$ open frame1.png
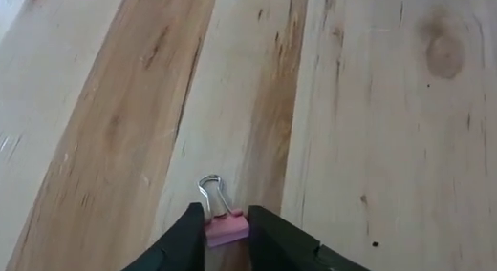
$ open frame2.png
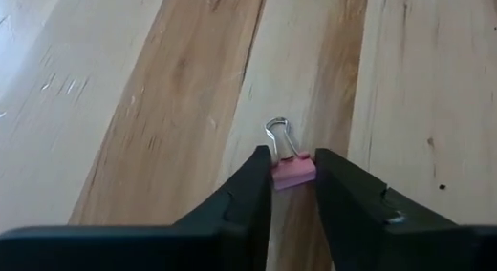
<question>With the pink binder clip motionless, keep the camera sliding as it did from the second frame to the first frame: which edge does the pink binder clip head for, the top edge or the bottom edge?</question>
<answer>the bottom edge</answer>
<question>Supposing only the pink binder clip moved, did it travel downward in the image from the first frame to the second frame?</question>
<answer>no</answer>
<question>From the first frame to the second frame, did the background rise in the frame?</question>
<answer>yes</answer>
